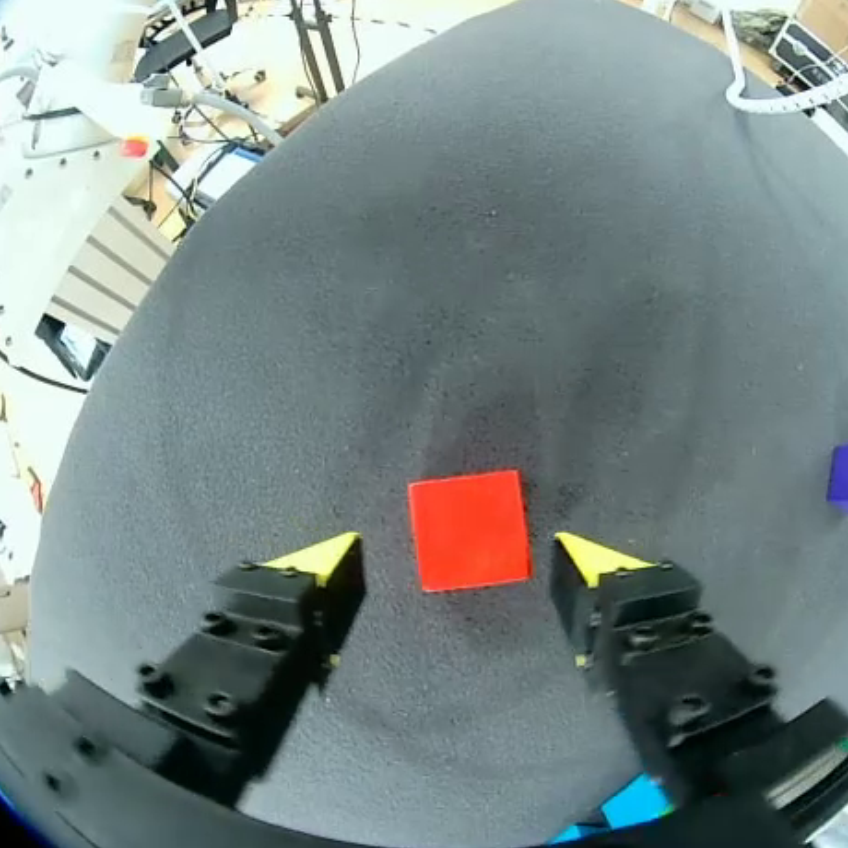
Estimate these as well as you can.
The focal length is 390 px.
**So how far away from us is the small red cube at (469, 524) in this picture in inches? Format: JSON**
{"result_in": 3.8}

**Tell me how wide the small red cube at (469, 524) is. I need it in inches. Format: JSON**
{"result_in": 1.2}

